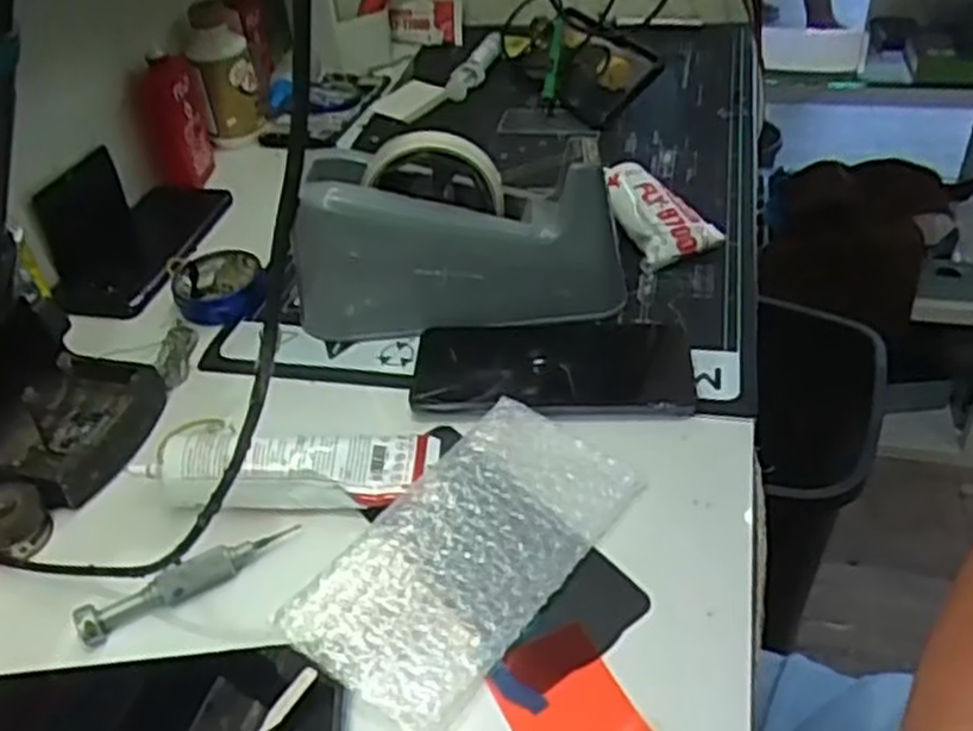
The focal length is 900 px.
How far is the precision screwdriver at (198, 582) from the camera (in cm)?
42.9
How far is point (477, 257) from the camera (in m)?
0.525
